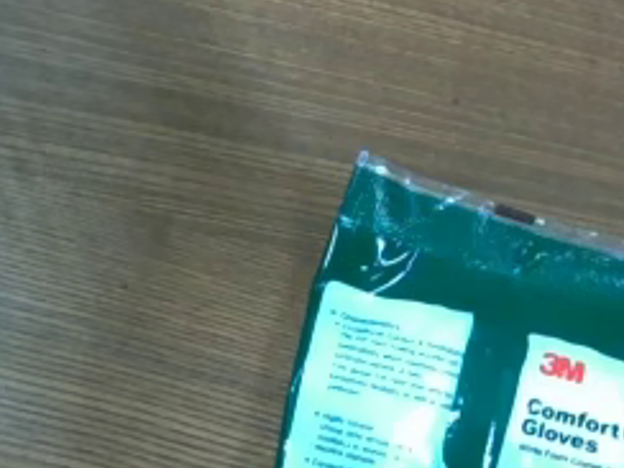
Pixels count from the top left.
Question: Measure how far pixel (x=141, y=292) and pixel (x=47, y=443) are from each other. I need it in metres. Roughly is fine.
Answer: 0.06

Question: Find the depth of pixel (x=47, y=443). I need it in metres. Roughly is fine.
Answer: 0.26

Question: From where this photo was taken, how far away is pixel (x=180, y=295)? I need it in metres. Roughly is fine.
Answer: 0.28

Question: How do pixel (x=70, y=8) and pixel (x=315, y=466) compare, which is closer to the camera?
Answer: pixel (x=315, y=466)

